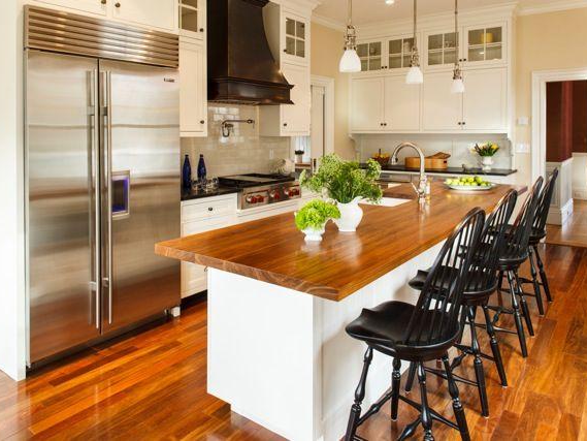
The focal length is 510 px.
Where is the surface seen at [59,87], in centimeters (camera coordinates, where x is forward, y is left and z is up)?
(286, 131, 74)

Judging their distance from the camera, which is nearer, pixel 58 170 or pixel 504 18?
pixel 58 170

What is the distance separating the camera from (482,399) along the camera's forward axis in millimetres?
2442

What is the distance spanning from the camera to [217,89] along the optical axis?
4297 millimetres

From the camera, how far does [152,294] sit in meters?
3.56

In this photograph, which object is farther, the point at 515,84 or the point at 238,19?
the point at 515,84

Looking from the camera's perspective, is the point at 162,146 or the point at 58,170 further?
the point at 162,146

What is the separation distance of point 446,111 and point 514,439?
474 cm

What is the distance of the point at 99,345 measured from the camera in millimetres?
3345

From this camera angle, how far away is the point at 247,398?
7.81ft

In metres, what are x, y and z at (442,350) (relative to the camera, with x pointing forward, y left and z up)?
(1.92, -0.57, -0.49)

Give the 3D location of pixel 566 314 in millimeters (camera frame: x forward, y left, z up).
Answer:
(3861, -2096, -719)

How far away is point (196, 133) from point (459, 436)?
9.80 feet

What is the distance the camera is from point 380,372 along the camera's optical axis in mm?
2651

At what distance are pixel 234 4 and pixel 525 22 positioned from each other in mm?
3640

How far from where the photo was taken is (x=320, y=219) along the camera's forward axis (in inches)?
88.7

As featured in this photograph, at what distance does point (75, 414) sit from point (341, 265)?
63.1 inches

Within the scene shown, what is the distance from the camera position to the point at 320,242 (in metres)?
2.29

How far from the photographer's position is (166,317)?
3.80m

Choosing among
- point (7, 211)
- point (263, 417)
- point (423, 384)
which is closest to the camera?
point (423, 384)

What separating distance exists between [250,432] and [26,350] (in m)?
1.43

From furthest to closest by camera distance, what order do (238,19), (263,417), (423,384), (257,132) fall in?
(257,132), (238,19), (263,417), (423,384)

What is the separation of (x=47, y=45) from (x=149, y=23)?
868mm
